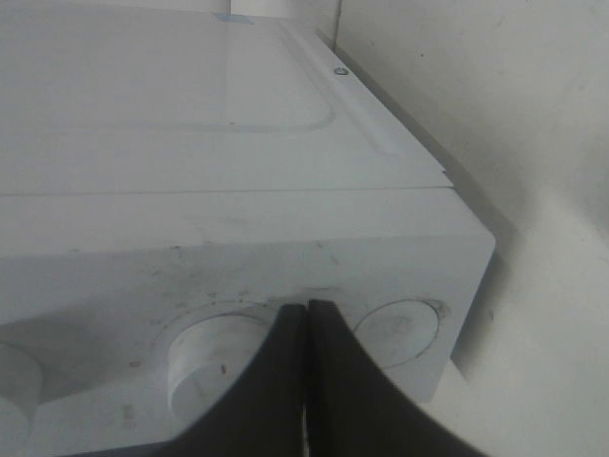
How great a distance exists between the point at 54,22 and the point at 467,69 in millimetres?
244

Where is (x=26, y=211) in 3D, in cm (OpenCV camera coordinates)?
(-8.0, -0.5, 14.4)

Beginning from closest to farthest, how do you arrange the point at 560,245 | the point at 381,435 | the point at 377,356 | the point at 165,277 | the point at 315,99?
1. the point at 381,435
2. the point at 165,277
3. the point at 560,245
4. the point at 377,356
5. the point at 315,99

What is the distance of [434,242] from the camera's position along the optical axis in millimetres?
171

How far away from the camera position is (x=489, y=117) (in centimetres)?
21.2

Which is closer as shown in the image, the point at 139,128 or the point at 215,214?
the point at 215,214

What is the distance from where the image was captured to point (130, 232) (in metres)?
0.144

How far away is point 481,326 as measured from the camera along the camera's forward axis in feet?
0.720

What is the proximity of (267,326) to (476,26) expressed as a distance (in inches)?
6.39

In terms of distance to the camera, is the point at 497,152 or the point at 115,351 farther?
the point at 497,152

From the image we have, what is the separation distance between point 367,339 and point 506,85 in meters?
0.116

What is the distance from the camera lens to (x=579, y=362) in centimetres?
16.8

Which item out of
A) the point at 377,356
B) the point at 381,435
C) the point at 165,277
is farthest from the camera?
the point at 377,356

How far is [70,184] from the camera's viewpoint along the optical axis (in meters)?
0.158

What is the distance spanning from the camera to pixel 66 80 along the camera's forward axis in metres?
0.227

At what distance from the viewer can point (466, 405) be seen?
0.231m

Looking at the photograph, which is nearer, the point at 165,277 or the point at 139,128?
the point at 165,277

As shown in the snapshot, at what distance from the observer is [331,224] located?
0.539 feet

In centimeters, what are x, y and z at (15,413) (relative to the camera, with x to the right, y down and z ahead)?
(-8.2, 5.2, 14.4)

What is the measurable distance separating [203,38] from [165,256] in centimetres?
22.6

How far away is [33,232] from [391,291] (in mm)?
115

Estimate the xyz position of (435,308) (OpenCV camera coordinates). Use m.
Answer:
(0.050, 0.030, 0.189)

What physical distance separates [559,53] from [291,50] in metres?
0.198
